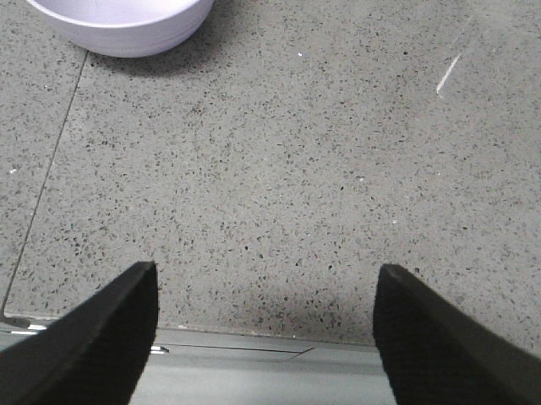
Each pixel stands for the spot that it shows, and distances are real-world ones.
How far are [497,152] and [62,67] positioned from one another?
315 mm

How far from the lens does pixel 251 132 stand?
0.29 metres

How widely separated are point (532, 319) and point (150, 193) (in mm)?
243

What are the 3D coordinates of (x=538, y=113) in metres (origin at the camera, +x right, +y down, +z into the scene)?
(0.202, -0.057, 0.317)

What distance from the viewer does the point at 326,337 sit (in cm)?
23.8

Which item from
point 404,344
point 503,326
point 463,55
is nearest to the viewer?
point 404,344

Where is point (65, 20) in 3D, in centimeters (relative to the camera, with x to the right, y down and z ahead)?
(-11.9, -9.8, 24.6)

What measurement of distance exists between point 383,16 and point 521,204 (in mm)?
184

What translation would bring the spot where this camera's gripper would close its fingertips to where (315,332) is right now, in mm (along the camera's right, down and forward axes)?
(26, 51, 118)

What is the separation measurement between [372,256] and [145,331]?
180mm

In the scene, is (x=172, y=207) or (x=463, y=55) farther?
(x=463, y=55)

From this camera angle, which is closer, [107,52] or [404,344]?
[404,344]

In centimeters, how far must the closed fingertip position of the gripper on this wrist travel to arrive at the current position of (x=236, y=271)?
13.2

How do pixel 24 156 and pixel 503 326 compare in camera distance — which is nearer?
pixel 503 326

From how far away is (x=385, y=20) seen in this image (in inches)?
13.70

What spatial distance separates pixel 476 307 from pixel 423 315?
189 mm

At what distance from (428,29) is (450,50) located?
27 millimetres

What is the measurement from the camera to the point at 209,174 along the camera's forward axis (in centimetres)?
27.6

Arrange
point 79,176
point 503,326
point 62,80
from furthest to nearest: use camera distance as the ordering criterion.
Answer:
1. point 62,80
2. point 79,176
3. point 503,326

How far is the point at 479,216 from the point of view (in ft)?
0.91

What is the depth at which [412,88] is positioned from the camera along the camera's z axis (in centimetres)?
31.9

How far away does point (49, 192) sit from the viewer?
262 mm

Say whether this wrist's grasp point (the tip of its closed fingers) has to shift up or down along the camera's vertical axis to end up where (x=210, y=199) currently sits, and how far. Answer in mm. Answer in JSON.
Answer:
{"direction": "up", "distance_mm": 23}

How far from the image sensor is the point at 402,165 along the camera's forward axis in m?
0.29

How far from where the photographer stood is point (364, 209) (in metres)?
0.27

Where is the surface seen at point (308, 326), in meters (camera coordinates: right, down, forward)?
(0.022, 0.078, 0.239)

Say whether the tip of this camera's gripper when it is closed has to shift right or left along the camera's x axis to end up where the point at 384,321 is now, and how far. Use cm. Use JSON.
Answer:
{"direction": "right", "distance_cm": 3.0}
